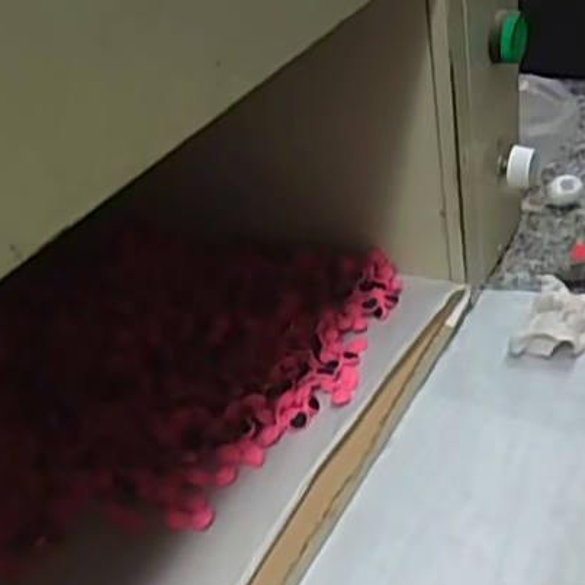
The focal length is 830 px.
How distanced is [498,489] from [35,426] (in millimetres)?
243

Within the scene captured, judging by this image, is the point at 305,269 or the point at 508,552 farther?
the point at 305,269

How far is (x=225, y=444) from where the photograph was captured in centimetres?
41.7

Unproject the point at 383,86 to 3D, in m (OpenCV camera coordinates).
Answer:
(0.055, -0.124, 0.496)

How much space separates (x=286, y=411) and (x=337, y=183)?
0.724 feet

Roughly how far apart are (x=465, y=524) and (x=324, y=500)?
64 millimetres

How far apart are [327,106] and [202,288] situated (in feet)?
0.464

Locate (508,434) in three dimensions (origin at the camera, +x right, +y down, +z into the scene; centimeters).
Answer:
(11.0, 7.2, 42.4)

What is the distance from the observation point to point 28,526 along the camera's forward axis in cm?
39.8

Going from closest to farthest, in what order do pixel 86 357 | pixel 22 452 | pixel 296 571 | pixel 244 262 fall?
pixel 296 571, pixel 22 452, pixel 86 357, pixel 244 262

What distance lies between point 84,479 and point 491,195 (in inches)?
11.79

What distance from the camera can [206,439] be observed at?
0.420 m

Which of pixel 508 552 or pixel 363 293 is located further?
pixel 363 293

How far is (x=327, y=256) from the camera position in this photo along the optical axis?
20.60 inches

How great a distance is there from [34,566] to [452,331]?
0.841 ft

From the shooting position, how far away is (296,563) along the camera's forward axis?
0.362 meters

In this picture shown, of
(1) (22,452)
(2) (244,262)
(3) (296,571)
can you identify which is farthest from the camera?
(2) (244,262)

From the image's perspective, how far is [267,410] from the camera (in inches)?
16.96

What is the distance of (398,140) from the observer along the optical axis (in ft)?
1.777

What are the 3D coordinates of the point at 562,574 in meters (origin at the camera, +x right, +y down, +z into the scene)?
(0.114, 0.118, 0.352)

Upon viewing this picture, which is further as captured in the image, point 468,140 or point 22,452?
point 468,140

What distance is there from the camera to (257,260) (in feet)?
1.798

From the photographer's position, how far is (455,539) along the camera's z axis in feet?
1.218
